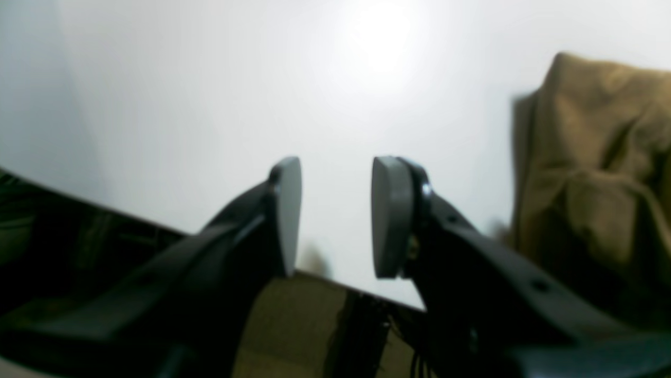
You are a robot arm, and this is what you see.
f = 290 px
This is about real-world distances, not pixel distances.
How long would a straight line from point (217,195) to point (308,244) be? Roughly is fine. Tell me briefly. It comes to 6 cm.
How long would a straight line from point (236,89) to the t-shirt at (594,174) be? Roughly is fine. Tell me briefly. It comes to 20 cm.
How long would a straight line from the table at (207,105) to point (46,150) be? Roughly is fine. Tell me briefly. It comes to 9 cm.
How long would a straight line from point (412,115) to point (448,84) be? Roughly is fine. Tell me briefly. It comes to 3 cm.
